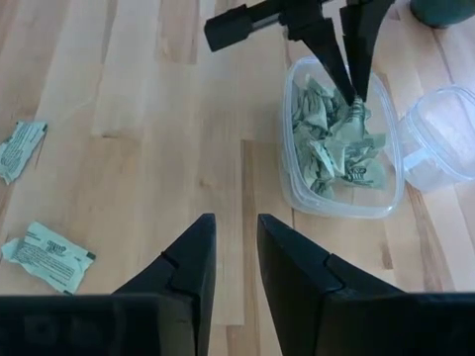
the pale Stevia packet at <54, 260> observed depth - 0.220m.
